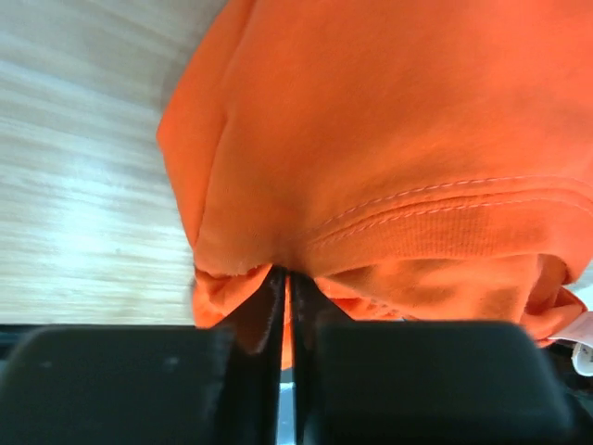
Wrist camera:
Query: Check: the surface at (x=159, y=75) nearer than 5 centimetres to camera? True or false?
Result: false
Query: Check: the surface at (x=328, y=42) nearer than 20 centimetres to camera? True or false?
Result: true
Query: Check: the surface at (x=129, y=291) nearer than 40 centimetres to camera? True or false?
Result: true
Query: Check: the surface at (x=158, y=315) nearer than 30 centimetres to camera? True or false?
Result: true
